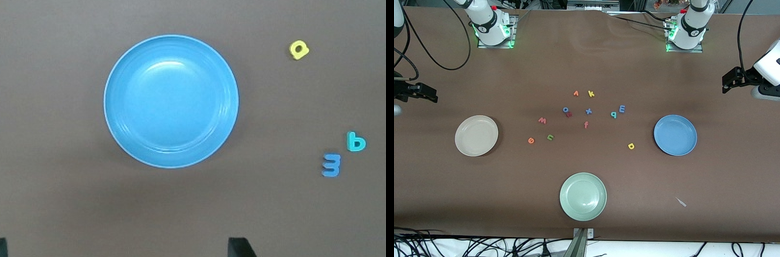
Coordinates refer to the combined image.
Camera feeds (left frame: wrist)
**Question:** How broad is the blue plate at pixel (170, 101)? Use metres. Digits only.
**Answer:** 0.200

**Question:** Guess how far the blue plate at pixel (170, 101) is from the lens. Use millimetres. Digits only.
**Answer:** 566

